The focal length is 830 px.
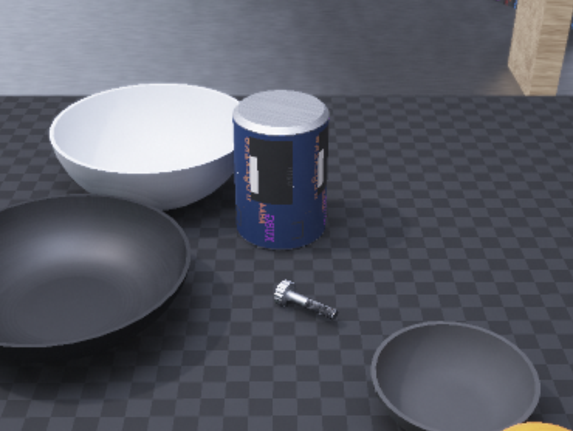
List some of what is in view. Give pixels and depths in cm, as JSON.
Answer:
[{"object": "can", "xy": [281, 169], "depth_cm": 62.5}, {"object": "bowl", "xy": [149, 143], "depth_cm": 79.4}]

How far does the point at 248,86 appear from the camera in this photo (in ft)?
8.721

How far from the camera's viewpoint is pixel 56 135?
2.352 ft

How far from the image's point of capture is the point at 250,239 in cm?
67.0

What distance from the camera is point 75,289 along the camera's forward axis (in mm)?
620

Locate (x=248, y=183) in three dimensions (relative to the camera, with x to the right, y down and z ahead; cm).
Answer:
(-2.9, -2.4, 64.3)

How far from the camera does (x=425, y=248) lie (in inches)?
26.51

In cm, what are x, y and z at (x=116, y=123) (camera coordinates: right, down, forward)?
(-15.9, -8.6, 78.6)

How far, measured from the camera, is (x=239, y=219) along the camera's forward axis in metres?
0.674

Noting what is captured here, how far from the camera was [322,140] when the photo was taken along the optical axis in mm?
632

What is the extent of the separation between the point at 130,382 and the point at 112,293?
9.3 cm

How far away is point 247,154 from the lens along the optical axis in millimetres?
630
